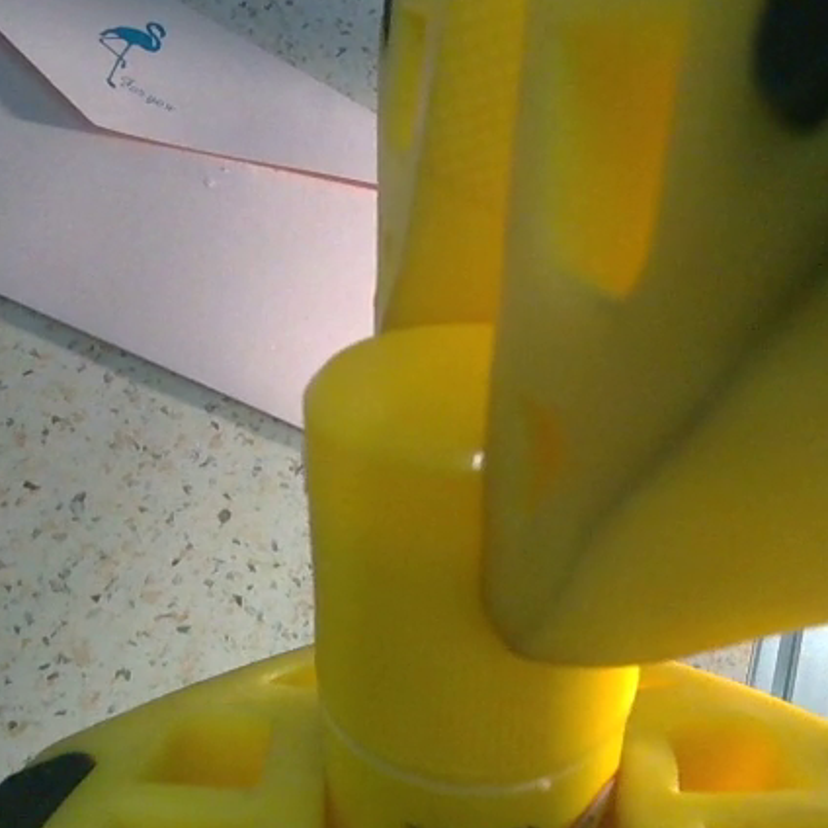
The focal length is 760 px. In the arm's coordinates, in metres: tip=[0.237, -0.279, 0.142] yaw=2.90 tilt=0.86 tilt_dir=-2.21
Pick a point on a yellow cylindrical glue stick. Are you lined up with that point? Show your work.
Yellow cylindrical glue stick: pixel (471, 752)
Spot straight below the gripper: (271, 652)
Gap right in the picture ≈ -0.018 m, after correcting for the viewing angle (in raw pixels, the point is right of the landing spot)
Gap up in the picture ≈ -0.003 m
Picture right, in the arm's axes = (cos(yaw), sin(yaw)) = (cos(2.90), sin(2.90)) = (-0.971, 0.239)
Picture up, in the arm's axes = (-sin(yaw), cos(yaw)) = (-0.239, -0.971)
Move = gap right × picture right + gap up × picture up = -0.018 × (-0.971, 0.239) + (-0.003) × (-0.239, -0.971) = (0.018, -0.001) m
Goal = tip + move = (0.237, -0.279) + (0.018, -0.001) = (0.255, -0.280) m
Length of the move = √(0.018² + (-0.001)²) = 0.018 m
Lined up (within 0.02 m)? 0.018 < 0.02, so yes
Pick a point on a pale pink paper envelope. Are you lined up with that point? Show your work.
Pale pink paper envelope: pixel (225, 268)
Spot straight below the gripper: (271, 652)
Gap right in the picture ≈ -0.023 m
Gap up in the picture ≈ 0.107 m
Picture right, in the arm's axes = (cos(yaw), sin(yaw)) = (cos(2.90), sin(2.90)) = (-0.971, 0.239)
Picture up, in the arm's axes = (-sin(yaw), cos(yaw)) = (-0.239, -0.971)
Move = gap right × picture right + gap up × picture up = -0.023 × (-0.971, 0.239) + 0.107 × (-0.239, -0.971) = (-0.003, -0.109) m
Goal = tip + move = (0.237, -0.279) + (-0.003, -0.109) = (0.234, -0.388) m
Length of the move = √((-0.003)² + (-0.109)²) = 0.109 m
Lined up (within 0.02 m)? 0.109 ≥ 0.02, so no
